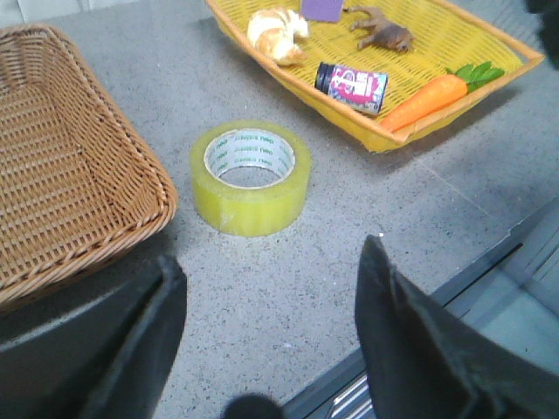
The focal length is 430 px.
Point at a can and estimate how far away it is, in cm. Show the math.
Location: (351, 86)
Edge pixels: (315, 79), (383, 96)
Size in the image = √((383 - 315)² + (96 - 79)²) = 70 px
Physical size ≈ 7.7 cm
Distance = focal length × physical size / size in the image = 430 × 7.7 / 70 = 47.3 cm
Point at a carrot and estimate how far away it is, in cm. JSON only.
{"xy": [424, 101], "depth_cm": 47.6}
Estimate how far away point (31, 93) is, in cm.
48.4
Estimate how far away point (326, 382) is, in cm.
31.3
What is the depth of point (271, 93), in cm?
54.0
